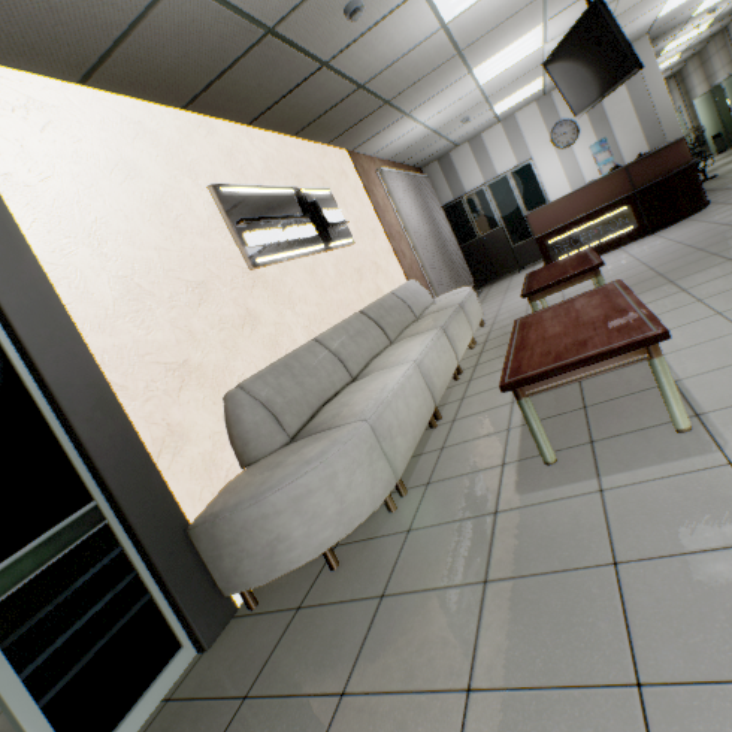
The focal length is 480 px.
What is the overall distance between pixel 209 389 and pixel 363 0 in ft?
10.6

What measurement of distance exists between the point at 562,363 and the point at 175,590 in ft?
7.45

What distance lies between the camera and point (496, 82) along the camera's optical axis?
7.85 metres

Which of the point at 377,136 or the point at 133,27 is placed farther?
the point at 377,136

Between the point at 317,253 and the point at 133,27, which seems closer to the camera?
the point at 133,27

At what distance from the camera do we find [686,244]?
6.24 m

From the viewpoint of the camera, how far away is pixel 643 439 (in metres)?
2.49

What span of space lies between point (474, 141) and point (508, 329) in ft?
23.2

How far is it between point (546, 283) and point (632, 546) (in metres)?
3.59

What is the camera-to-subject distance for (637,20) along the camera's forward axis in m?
8.40

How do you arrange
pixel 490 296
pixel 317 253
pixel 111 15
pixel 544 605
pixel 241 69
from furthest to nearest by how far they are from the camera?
1. pixel 490 296
2. pixel 317 253
3. pixel 241 69
4. pixel 111 15
5. pixel 544 605

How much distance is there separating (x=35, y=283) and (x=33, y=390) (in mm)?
544

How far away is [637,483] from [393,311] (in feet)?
13.1

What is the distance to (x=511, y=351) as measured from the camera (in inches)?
122

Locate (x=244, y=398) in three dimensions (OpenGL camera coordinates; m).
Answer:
(-0.81, -0.21, -3.11)

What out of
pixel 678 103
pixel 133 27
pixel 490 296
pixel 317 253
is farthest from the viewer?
pixel 678 103

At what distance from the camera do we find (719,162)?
14.3m

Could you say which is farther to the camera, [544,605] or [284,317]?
[284,317]

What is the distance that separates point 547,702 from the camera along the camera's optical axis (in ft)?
4.62

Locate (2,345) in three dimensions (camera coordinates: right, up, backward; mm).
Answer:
(-1702, 93, -2154)

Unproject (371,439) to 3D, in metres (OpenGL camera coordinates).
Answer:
(0.02, -0.44, -2.86)

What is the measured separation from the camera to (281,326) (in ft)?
13.5

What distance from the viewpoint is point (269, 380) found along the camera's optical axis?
339 centimetres
